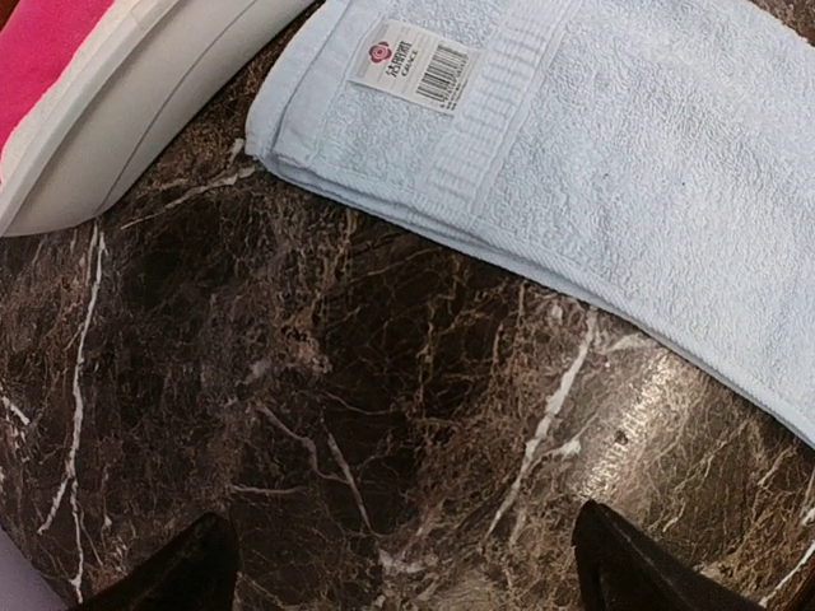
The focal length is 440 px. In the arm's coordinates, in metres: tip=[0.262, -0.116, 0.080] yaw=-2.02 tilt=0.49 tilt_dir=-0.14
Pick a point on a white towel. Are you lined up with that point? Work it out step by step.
White towel: at (620, 159)
Going straight down, the gripper lands at: (435, 454)
Gap right in the picture ≈ 0.071 m
Gap up in the picture ≈ 0.106 m
Picture right, in the arm's axes = (cos(yaw), sin(yaw)) = (cos(-2.02), sin(-2.02)) = (-0.434, -0.901)
Picture up, in the arm's axes = (-sin(yaw), cos(yaw)) = (0.901, -0.434)
Move = gap right × picture right + gap up × picture up = 0.071 × (-0.434, -0.901) + 0.106 × (0.901, -0.434) = (0.065, -0.110) m
Target = tip + move = (0.262, -0.116) + (0.065, -0.110) = (0.327, -0.226) m
Length of the move = √(0.065² + (-0.110)²) = 0.128 m
Lined up (within 0.02 m)? 0.128 ≥ 0.02, so no
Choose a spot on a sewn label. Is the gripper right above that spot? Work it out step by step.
Sewn label: at (409, 63)
Going straight down, the gripper lands at: (435, 454)
Gap right in the picture ≈ -0.004 m
Gap up in the picture ≈ 0.148 m
Picture right, in the arm's axes = (cos(yaw), sin(yaw)) = (cos(-2.02), sin(-2.02)) = (-0.434, -0.901)
Picture up, in the arm's axes = (-sin(yaw), cos(yaw)) = (0.901, -0.434)
Move = gap right × picture right + gap up × picture up = -0.004 × (-0.434, -0.901) + 0.148 × (0.901, -0.434) = (0.135, -0.061) m
Target = tip + move = (0.262, -0.116) + (0.135, -0.061) = (0.397, -0.177) m
Length of the move = √(0.135² + (-0.061)²) = 0.148 m
Lined up (within 0.02 m)? 0.148 ≥ 0.02, so no
